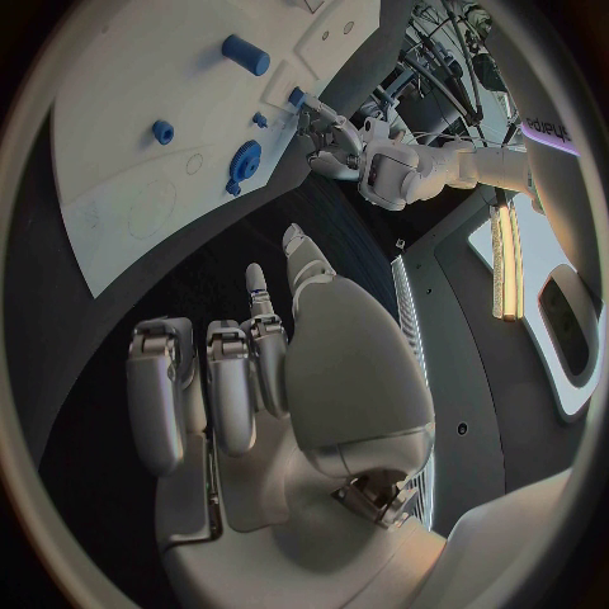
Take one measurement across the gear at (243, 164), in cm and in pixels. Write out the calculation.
Physical span ~ 5.5 cm
Edges: (233, 178), (258, 145)
Span in the image = sqrt((258 - 233)**2 + (178 - 145)**2) = 41 px
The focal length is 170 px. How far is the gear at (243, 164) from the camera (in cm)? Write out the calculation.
Depth = focal length * physical span / span in the image = 170 * 5.5 / 41 = 22.8 cm
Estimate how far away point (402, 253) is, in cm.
275.9
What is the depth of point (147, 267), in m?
0.20
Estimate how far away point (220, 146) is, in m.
0.16
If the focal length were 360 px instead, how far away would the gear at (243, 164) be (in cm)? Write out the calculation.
Depth = focal length * physical span / span in the image = 360 * 5.5 / 41 = 48.3 cm
